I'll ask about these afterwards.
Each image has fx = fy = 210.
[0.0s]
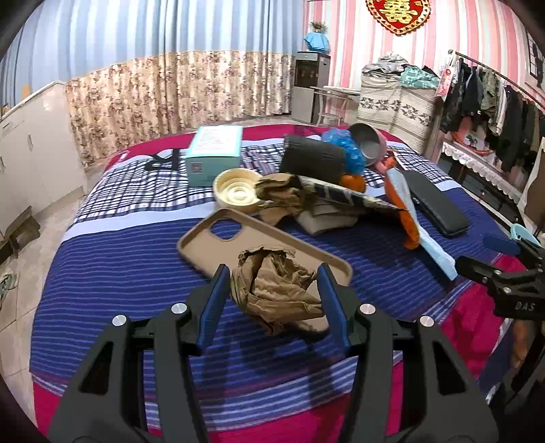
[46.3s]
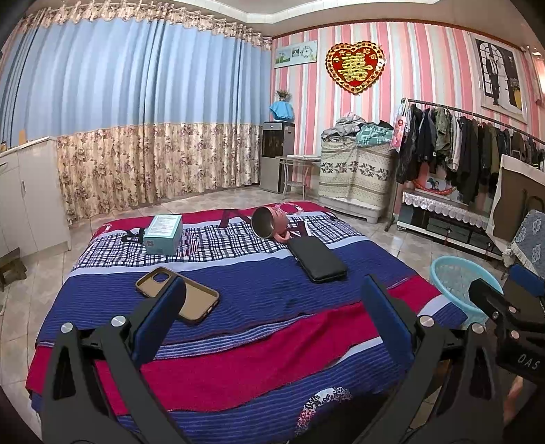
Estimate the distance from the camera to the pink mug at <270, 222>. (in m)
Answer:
~0.509 m.
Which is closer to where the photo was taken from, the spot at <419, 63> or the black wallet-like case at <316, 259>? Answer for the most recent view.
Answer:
The black wallet-like case at <316, 259>.
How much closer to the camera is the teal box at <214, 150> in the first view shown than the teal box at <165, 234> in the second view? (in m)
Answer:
0.163 m.
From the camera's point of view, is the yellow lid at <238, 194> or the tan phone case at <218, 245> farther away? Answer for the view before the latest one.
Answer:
The yellow lid.
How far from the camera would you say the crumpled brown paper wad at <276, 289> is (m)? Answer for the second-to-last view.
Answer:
~0.101 m.
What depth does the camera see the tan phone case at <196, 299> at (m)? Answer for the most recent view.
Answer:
~0.311 m.
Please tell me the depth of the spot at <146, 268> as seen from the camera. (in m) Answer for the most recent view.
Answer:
~0.368 m.
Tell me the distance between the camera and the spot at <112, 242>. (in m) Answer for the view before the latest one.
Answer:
~0.174 m.
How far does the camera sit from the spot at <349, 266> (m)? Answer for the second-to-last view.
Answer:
~0.170 m.
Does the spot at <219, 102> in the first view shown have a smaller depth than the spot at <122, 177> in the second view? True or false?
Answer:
False.
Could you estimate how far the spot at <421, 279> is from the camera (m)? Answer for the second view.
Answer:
~0.370 m.
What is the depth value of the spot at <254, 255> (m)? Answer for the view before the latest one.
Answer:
~0.112 m.
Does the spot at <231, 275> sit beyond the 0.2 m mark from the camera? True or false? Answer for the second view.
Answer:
True.
